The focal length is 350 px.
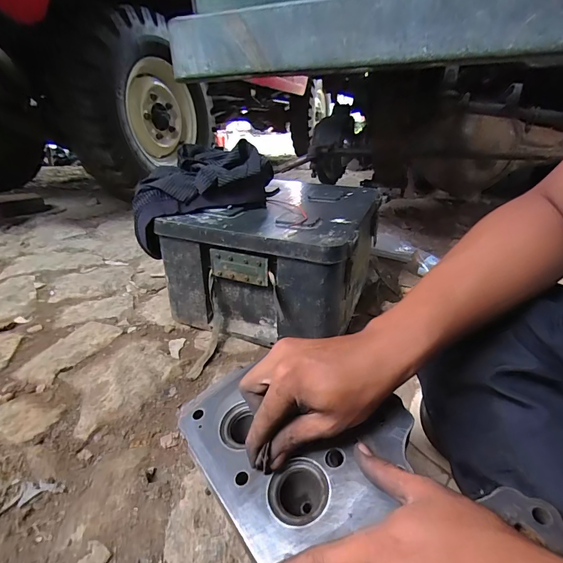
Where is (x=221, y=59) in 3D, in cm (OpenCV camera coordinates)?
(-10.5, -38.6, 62.5)

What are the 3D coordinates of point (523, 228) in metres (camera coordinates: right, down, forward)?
(0.226, -0.049, 0.332)

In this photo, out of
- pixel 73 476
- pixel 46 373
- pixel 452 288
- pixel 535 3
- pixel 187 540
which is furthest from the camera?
pixel 46 373

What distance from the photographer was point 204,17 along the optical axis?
0.644 m

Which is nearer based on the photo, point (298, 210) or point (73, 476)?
point (73, 476)

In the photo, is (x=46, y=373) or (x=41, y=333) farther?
(x=41, y=333)

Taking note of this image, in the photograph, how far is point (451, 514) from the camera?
0.214 meters

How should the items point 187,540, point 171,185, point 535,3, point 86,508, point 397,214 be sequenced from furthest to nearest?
point 397,214, point 171,185, point 535,3, point 86,508, point 187,540

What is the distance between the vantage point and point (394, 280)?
3.084 feet

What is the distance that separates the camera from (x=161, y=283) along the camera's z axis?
0.947 meters

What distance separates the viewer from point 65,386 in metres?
0.564

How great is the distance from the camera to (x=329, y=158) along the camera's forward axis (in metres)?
1.107

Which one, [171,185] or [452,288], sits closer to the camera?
[452,288]

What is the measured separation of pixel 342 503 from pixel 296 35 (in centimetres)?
67.3

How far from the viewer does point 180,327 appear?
73.4 centimetres

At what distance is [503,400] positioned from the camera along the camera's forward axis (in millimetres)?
317

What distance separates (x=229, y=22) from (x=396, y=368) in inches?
24.91

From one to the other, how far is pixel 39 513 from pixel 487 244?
55.0cm

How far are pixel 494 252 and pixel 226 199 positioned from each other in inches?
18.82

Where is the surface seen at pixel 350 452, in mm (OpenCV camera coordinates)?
(58, 145, 295)

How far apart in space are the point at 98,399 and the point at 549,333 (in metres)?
0.592

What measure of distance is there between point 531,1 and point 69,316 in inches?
38.13

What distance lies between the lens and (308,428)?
0.921 feet
